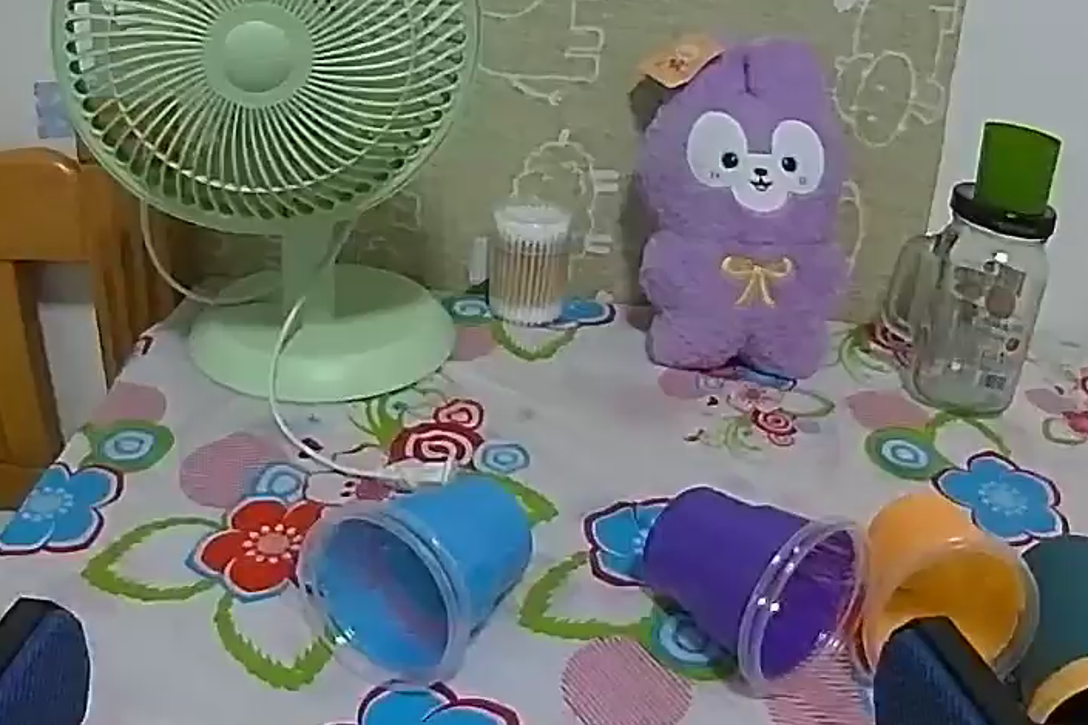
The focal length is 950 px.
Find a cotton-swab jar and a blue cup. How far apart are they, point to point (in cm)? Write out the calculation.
Cotton-swab jar: at (530, 230), depth ≈ 64.9 cm
Blue cup: at (469, 537), depth ≈ 36.7 cm
Offset across the image ≈ 15.6 cm
Depth offset = 64.9 − 36.7 = 28.2 cm
Straight-line distance = √(offset across the image² + depth offset²) = √(15.6² + 28.2²) = 32.2 cm
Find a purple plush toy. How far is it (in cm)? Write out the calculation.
Position in the image: (744, 272)
Edge pixels: (740, 45), (745, 362)
Size in pixels = √((745 − 740)² + (362 − 45)²) = 317 px
Actual size ≈ 21.3 cm
Distance = focal length × actual size ÷ size in pixels = 950 × 21.3 ÷ 317 = 63.8 cm
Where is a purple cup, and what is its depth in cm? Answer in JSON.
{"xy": [761, 579], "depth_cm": 34.3}
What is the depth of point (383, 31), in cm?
44.5
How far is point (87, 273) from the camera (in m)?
0.71
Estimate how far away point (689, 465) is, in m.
0.52
